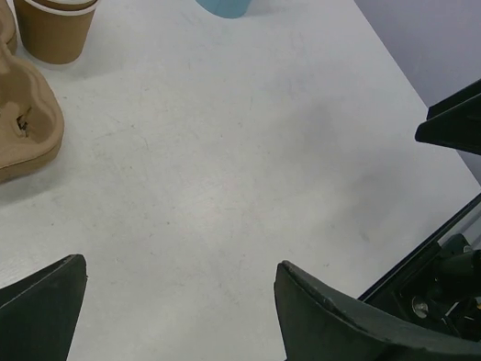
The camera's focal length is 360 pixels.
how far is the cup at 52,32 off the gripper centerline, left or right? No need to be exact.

14 cm to the left

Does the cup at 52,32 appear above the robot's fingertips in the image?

yes

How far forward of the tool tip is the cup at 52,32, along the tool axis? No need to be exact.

29 cm

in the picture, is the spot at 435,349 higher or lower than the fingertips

lower

